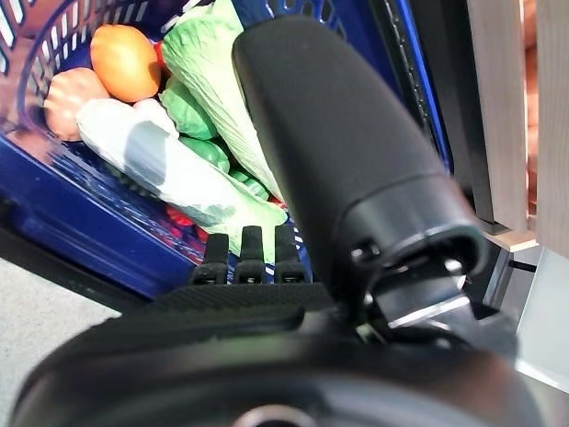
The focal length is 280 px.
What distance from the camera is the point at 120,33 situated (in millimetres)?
290

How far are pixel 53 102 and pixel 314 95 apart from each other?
0.334 metres

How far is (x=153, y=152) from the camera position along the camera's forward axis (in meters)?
0.296

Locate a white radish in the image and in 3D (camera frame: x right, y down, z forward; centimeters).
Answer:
(144,151), at (-14.8, -6.6, 29.2)

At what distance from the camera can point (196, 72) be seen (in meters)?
0.262

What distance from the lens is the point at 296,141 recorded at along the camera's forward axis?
0.065 m

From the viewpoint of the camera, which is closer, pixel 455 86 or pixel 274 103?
pixel 274 103

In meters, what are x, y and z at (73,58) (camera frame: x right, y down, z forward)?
(-0.224, -0.165, 0.286)

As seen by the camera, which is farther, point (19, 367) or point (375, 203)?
point (19, 367)

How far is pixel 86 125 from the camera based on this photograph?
26.9 centimetres

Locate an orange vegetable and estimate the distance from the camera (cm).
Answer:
(126, 59), 29.9 cm

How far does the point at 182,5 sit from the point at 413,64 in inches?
9.57

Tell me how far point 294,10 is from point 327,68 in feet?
0.826

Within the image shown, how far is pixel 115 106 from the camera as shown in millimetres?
280

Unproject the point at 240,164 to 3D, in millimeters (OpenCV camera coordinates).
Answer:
(-62, -69, 387)

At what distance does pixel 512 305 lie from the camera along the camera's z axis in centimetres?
128.1

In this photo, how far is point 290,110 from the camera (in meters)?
0.068

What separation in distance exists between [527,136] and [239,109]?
29.7 centimetres

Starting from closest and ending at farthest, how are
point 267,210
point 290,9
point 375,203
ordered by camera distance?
point 375,203 < point 290,9 < point 267,210
